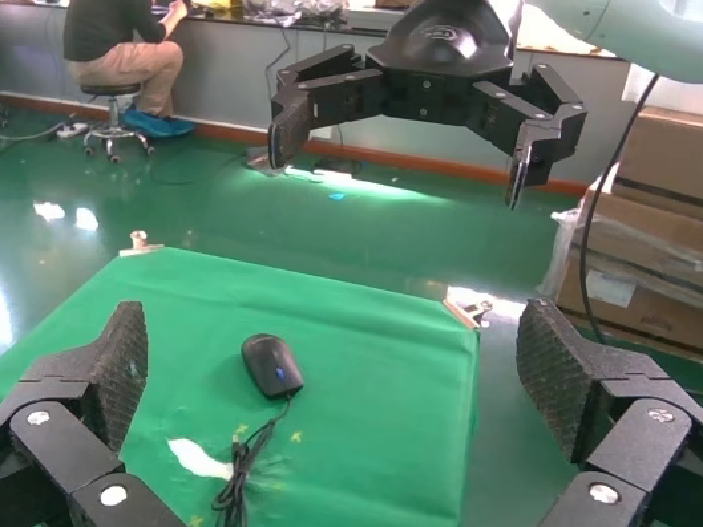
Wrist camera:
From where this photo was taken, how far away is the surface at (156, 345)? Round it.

74 cm

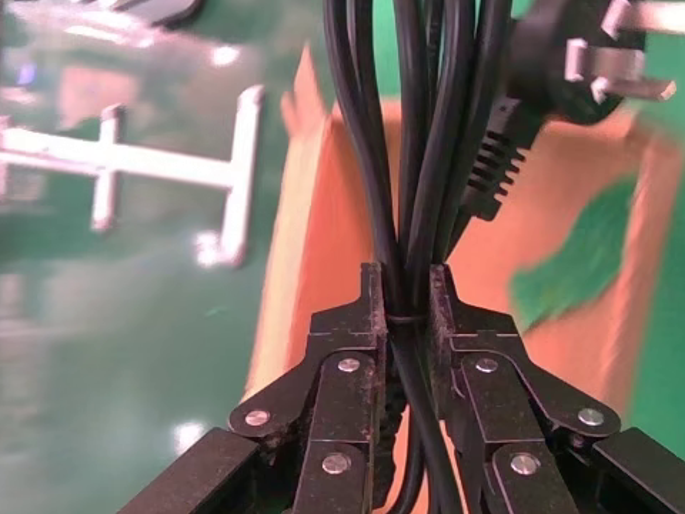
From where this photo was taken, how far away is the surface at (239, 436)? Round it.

10 cm

